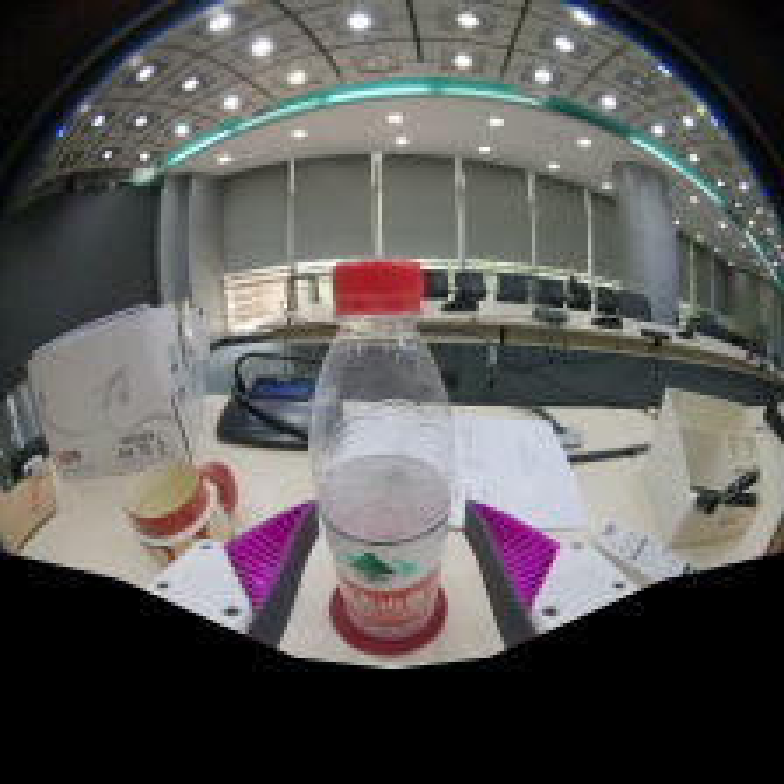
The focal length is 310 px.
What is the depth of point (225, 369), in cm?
329.5
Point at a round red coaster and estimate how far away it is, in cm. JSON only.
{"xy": [341, 621], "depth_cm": 17.4}
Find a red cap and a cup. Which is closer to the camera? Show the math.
Red cap: at (365, 288), depth ~ 9.4 cm
Cup: at (169, 509), depth ~ 15.9 cm
Compare the depths: 9.4 < 15.9
Answer: red cap
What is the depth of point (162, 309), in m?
0.304
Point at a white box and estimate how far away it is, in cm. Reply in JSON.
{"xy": [138, 393], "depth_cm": 28.8}
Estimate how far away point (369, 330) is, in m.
0.101
